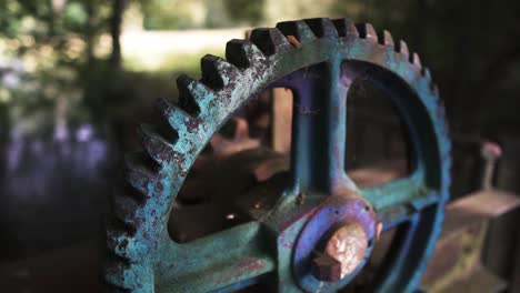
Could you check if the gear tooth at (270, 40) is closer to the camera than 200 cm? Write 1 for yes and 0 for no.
1
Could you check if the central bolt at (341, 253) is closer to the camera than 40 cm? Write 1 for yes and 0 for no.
0
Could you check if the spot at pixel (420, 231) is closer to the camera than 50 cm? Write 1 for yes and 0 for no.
0
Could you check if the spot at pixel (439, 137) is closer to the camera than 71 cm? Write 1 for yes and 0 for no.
0
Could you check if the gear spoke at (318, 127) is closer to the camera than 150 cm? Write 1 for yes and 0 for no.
1
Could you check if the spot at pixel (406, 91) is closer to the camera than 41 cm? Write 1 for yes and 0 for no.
0
